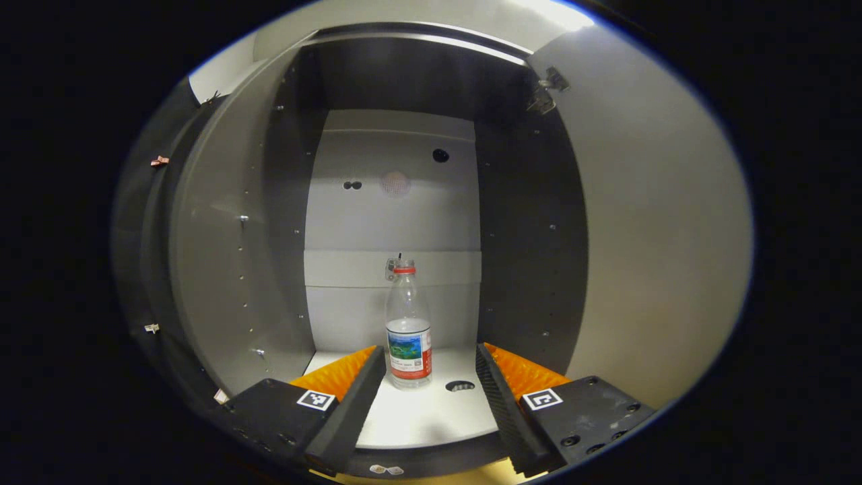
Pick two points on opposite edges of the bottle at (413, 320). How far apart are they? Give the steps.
Actual span ≈ 5.7 cm
Opposite edges: (386, 323), (429, 319)
Span in pixels = √((429 - 386)² + (323 - 319)²) = 43 px
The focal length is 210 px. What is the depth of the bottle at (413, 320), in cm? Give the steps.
Depth = focal length · actual span / span in pixels = 210 · 5.7 / 43 = 27.8 cm
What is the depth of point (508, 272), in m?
0.344
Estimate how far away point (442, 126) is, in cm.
43.8
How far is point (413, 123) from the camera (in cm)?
42.1
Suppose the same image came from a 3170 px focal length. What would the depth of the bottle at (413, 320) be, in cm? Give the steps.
Depth = focal length · actual span / span in pixels = 3170 · 5.7 / 43 = 420.2 cm
